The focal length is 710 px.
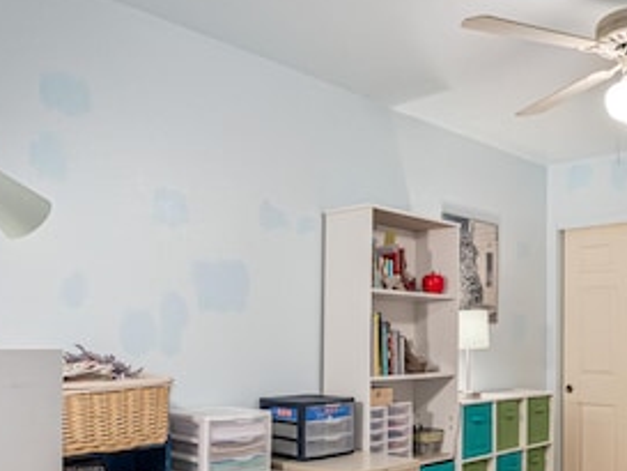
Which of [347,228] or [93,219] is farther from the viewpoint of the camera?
[347,228]

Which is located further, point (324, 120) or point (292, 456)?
point (324, 120)

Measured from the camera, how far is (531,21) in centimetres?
274

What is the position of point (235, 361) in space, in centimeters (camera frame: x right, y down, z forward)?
(-32, 55, 315)

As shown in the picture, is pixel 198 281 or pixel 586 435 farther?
pixel 586 435

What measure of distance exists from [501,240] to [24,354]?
10.8ft

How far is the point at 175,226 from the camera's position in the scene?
3.06m

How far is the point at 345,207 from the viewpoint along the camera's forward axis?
3.47m

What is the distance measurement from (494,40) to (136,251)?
164 cm

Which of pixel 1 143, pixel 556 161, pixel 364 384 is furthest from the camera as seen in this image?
pixel 556 161

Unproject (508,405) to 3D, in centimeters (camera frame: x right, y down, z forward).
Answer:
(109, 95, 380)

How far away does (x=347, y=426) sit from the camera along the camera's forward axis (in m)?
3.09

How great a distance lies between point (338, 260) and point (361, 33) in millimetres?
1016

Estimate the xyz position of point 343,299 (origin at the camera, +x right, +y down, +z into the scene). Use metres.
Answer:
(0.15, 0.30, 3.38)

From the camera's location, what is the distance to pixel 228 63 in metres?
3.29

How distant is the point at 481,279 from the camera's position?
428cm

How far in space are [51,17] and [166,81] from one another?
43 cm

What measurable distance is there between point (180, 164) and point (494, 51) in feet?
4.51

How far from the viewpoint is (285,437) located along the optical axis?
3.00 metres

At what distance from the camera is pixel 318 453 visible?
2.96m

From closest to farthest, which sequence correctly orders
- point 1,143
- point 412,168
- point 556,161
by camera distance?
point 1,143, point 412,168, point 556,161

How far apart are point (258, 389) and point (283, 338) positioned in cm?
26

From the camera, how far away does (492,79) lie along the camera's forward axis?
3.37 metres
